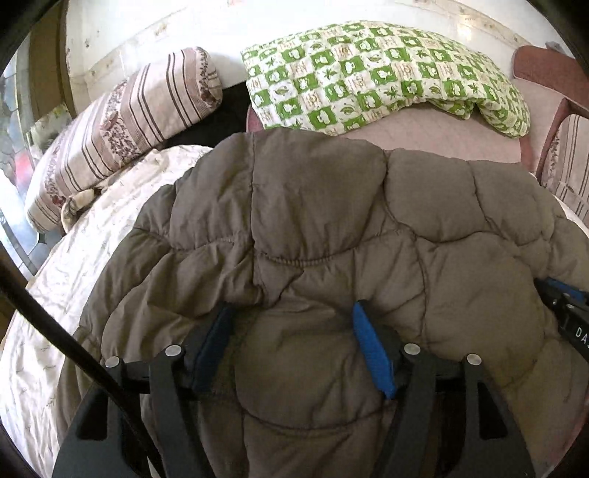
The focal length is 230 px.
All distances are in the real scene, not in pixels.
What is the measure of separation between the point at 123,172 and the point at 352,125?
540mm

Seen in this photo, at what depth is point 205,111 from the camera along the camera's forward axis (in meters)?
0.440

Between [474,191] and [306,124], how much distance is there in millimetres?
316

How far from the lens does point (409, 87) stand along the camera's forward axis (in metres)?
0.288

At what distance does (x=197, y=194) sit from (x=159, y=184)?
15.10 inches

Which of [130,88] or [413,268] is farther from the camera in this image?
[130,88]

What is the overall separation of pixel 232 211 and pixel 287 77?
0.370 m

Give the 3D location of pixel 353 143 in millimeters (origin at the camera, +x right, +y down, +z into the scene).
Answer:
(43, -74, 148)

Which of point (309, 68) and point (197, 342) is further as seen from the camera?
point (309, 68)

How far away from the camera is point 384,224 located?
0.433 ft

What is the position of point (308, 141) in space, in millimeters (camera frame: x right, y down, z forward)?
(10, -69, 138)

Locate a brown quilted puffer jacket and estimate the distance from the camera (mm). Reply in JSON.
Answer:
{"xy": [331, 206], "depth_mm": 125}

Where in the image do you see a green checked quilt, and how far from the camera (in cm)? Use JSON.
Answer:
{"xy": [387, 74], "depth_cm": 28.5}

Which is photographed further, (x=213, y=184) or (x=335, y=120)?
(x=335, y=120)

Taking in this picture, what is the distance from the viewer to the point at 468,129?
0.348m

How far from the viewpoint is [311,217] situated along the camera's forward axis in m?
0.124

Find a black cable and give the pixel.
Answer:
[55,324]

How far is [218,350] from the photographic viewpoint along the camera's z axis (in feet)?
0.281

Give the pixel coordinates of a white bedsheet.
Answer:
[55, 294]

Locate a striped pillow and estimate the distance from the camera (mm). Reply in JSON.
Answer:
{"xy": [125, 121], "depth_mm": 359}

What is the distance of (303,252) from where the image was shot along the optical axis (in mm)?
123

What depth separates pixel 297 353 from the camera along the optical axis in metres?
0.102
